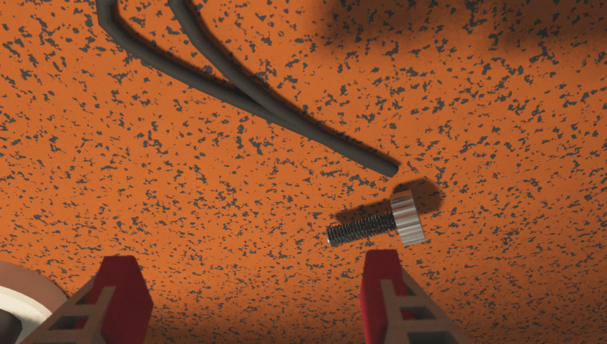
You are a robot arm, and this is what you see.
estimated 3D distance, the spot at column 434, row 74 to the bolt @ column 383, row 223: 0.084 metres
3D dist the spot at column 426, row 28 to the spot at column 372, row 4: 0.025 metres
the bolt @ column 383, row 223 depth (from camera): 0.230 metres
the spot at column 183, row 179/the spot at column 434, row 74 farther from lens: the spot at column 183, row 179
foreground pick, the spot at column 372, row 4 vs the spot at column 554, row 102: the spot at column 372, row 4
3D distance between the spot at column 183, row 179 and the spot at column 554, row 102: 0.190 metres
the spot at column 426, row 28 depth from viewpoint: 0.176 metres
